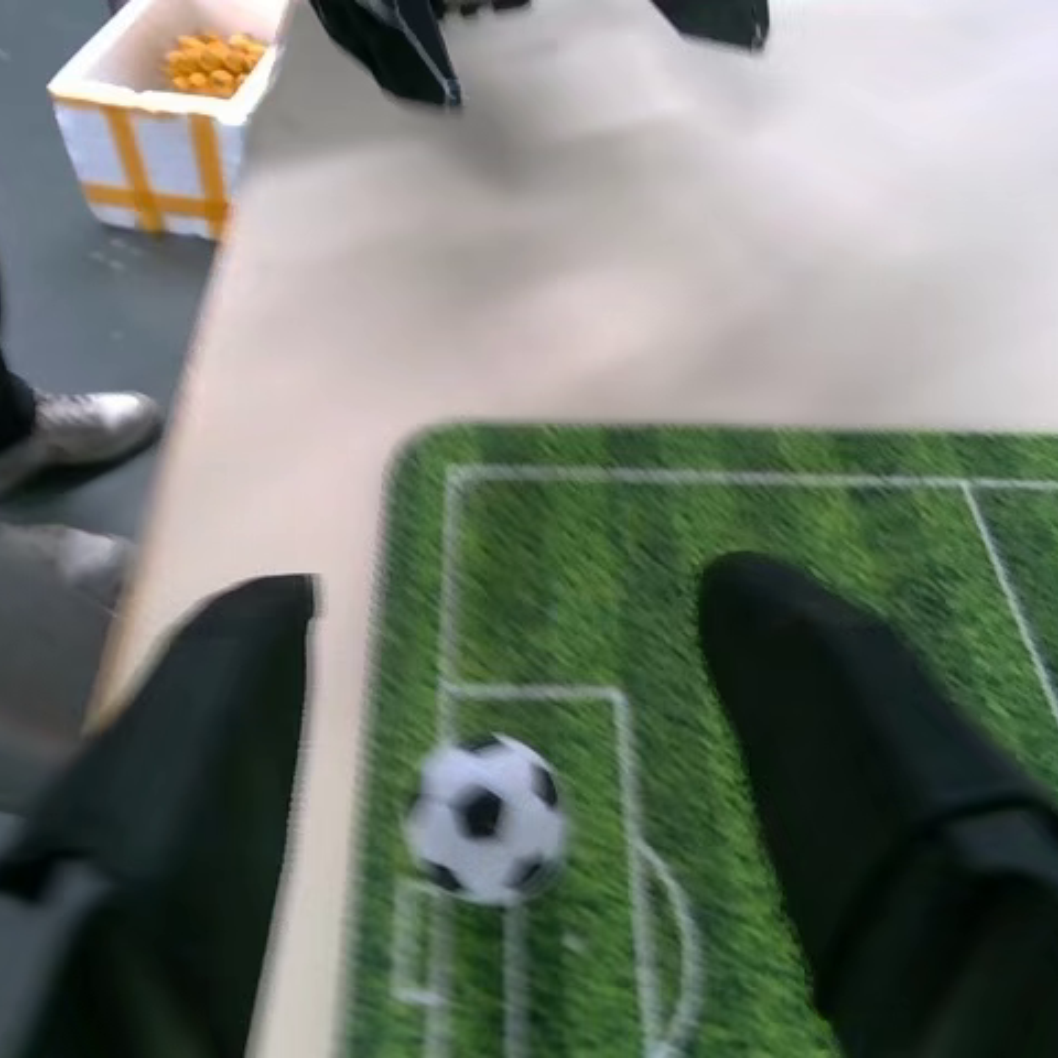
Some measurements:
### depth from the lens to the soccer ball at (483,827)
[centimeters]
Roughly 11.7 cm from the viewpoint.

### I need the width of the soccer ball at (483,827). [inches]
Just about 0.8 in.

